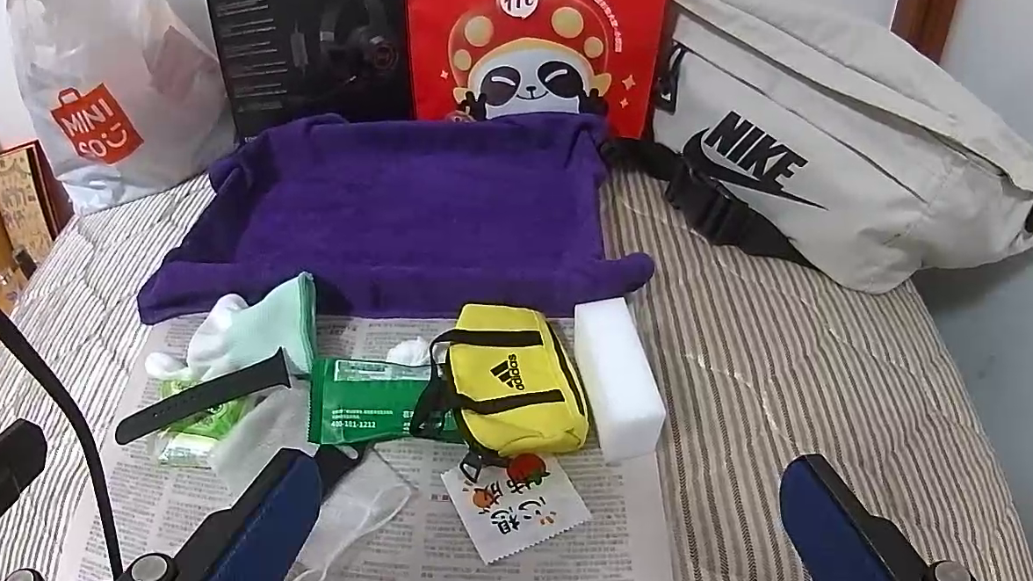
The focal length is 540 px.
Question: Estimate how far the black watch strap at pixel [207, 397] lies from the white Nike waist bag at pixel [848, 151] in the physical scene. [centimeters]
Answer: 47.6 centimetres.

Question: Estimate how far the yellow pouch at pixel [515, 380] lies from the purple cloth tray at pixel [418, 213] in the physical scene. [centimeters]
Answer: 20.2 centimetres.

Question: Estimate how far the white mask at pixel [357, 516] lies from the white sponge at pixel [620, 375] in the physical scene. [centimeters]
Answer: 16.5 centimetres.

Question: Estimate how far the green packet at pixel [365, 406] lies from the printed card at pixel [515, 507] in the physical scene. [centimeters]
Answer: 10.7 centimetres.

